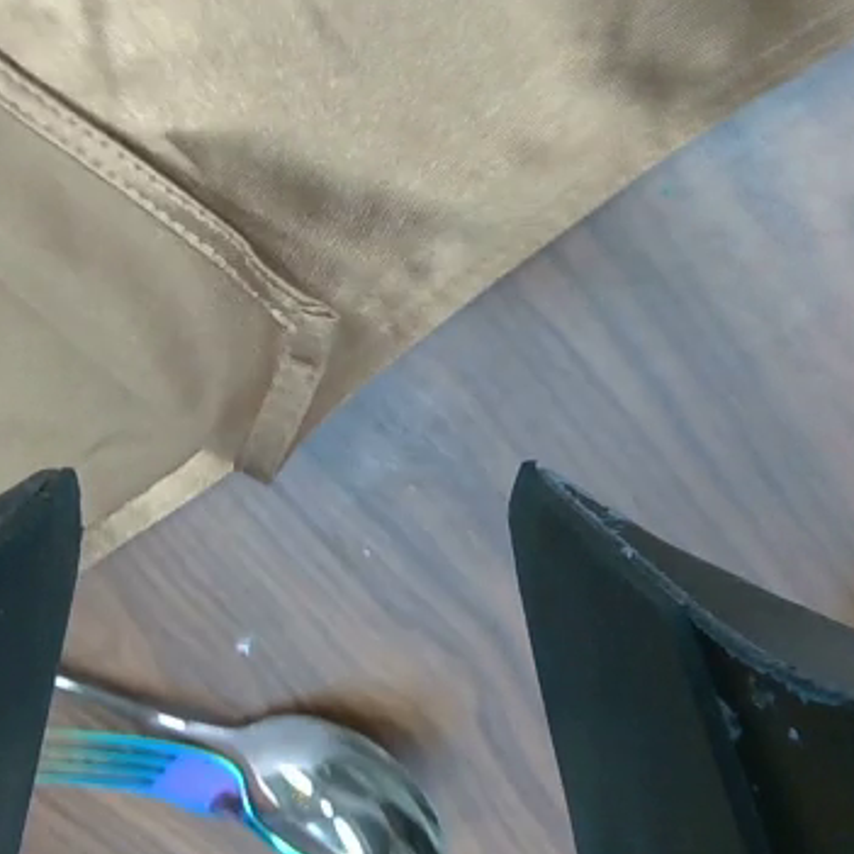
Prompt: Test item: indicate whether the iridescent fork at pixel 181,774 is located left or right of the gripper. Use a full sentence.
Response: Relative to the end effector, the iridescent fork at pixel 181,774 falls on the left.

